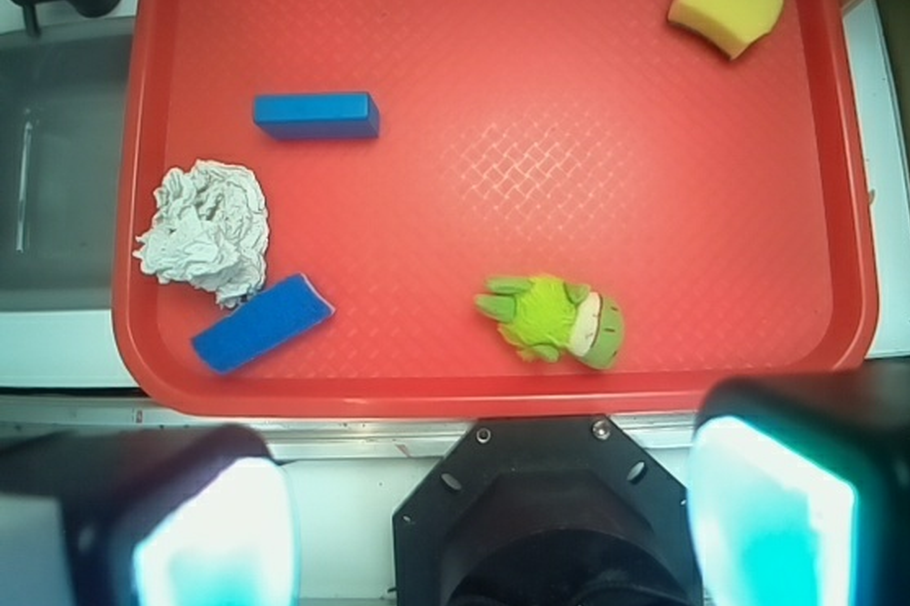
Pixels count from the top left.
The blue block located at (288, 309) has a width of 0.027 meters.
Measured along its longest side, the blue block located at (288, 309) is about 0.069 meters.
